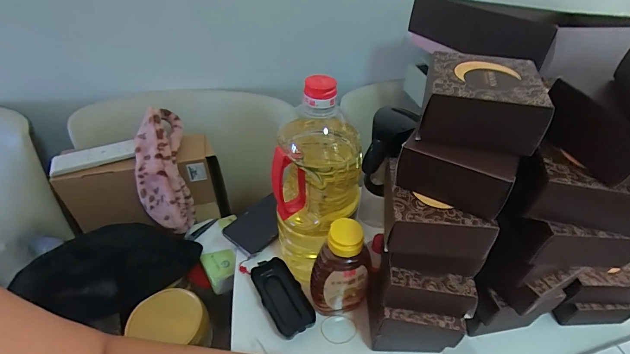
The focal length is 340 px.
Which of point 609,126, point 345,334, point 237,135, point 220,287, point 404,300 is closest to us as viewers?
point 609,126

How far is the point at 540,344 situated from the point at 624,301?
0.110m

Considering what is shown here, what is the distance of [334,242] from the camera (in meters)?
0.372

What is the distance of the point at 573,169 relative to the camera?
26.9 centimetres

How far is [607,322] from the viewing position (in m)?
0.457

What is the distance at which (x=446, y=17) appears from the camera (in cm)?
56.8

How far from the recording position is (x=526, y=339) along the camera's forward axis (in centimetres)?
44.8

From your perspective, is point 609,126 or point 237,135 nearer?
point 609,126

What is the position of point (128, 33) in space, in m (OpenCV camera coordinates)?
(-0.305, -0.234, 0.559)

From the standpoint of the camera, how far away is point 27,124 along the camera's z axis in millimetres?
648

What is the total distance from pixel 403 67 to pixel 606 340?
0.621 metres

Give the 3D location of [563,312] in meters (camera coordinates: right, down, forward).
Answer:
(0.318, 0.174, 0.439)

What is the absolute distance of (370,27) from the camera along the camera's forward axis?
0.624 m

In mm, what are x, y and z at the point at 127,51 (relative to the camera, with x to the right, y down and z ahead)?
(-339, -228, 619)

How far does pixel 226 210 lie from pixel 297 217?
312 millimetres

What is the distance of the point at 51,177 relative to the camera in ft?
1.869

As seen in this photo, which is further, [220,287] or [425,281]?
[220,287]

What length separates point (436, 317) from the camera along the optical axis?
0.367 m

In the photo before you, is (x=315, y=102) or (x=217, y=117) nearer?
(x=315, y=102)

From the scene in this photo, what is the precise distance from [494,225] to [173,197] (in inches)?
19.58

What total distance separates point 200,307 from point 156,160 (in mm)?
256

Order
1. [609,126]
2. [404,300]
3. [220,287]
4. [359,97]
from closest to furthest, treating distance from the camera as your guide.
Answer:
[609,126]
[404,300]
[220,287]
[359,97]
